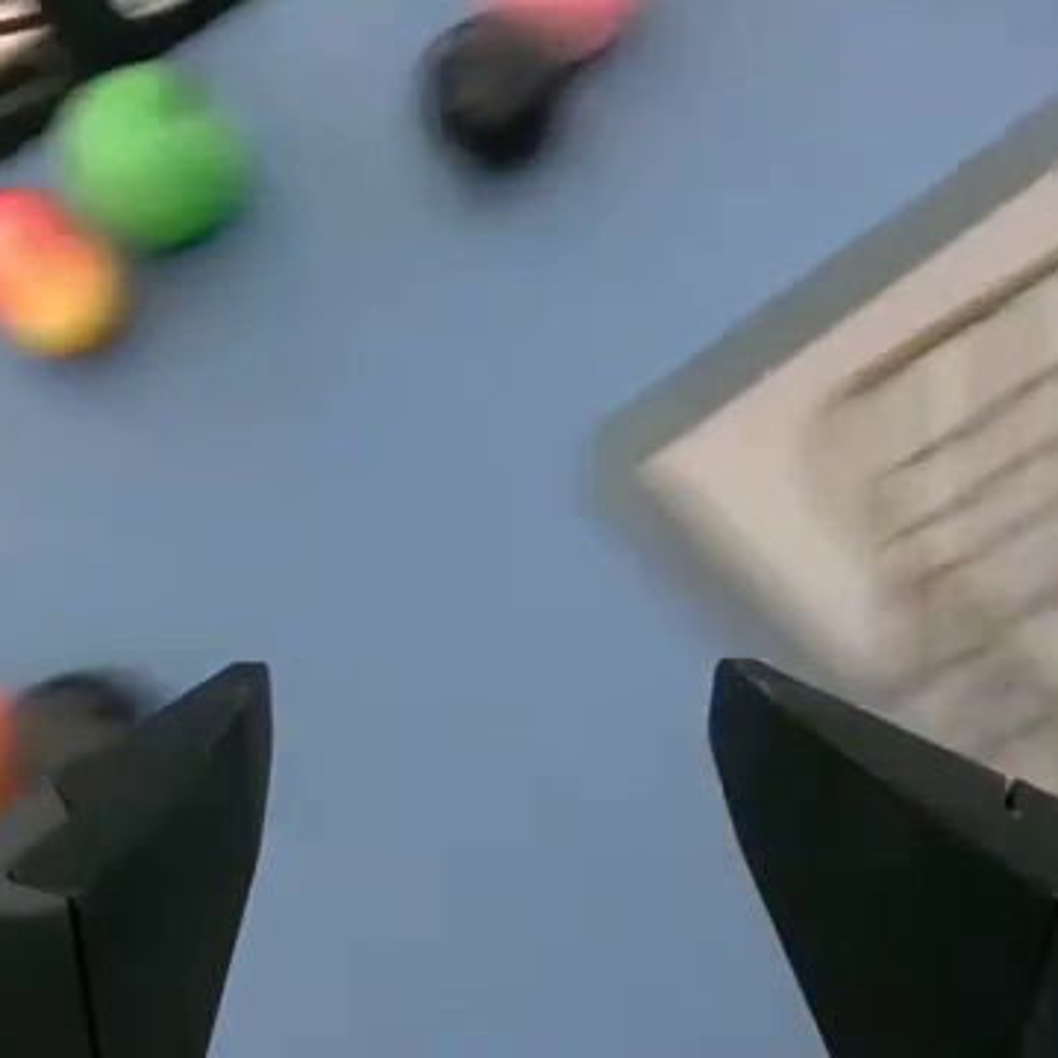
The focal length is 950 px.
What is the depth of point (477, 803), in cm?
30.8
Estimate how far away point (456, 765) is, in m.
0.317
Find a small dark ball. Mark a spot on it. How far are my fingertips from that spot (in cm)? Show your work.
Where the fingertips would meet: at (490, 694), depth ≈ 10.9 cm
Small dark ball: at (495, 69), depth ≈ 40.6 cm
Forward = object depth − fingertip depth = 40.6 − 10.9 = 29.7 cm
Right of the fingertips ≈ 3.1 cm
Down from the fingertips ≈ -21.8 cm
Straight-line distance = √(forward² + right² + down²) = √(29.7² + 3.1² + (-21.8)²) = 37.0 cm
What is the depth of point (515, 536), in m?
0.350
